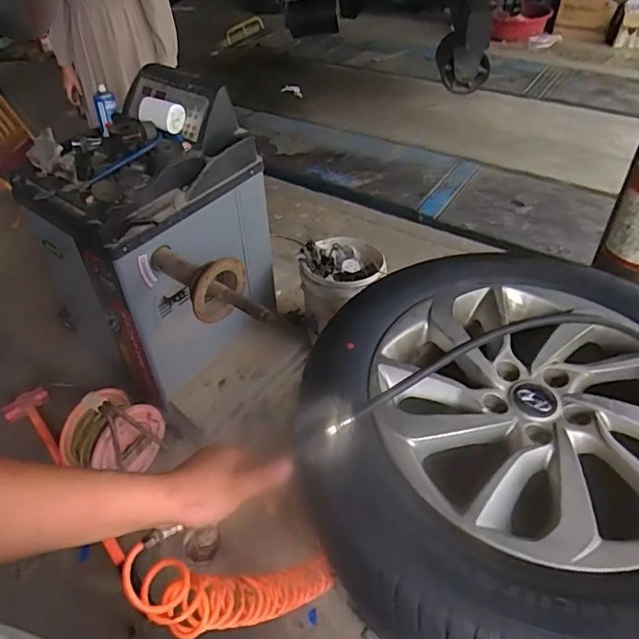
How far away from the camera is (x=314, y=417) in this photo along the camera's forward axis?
645 millimetres

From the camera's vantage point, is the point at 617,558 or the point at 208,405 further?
the point at 208,405

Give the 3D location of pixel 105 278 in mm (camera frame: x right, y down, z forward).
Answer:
(-591, -114, 1441)

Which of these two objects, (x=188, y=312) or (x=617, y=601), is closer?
(x=617, y=601)

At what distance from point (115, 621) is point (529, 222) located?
2286mm

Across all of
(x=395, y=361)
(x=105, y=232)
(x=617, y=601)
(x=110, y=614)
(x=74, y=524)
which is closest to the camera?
(x=74, y=524)

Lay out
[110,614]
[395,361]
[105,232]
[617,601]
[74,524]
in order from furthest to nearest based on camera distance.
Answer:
[110,614] > [105,232] > [395,361] > [617,601] > [74,524]

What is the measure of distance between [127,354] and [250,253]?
508mm

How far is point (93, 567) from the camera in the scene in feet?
4.863

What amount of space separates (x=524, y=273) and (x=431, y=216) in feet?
5.844

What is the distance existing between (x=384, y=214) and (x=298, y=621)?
6.104ft

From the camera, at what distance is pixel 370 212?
8.812 feet

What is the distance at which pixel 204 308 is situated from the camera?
1.306 m

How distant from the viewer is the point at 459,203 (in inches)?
103.73

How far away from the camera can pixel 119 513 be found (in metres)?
0.507

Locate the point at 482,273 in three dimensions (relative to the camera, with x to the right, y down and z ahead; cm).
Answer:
(28.1, -8.2, 94.5)

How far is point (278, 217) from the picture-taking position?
261.1 cm

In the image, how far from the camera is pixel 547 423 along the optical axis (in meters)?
0.764

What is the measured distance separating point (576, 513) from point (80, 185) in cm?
131.0

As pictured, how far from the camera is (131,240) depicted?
1318 millimetres

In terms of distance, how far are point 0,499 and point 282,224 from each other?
7.399ft

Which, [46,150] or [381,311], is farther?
[46,150]

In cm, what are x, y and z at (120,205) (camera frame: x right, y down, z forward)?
(-51.6, -29.4, 134.1)
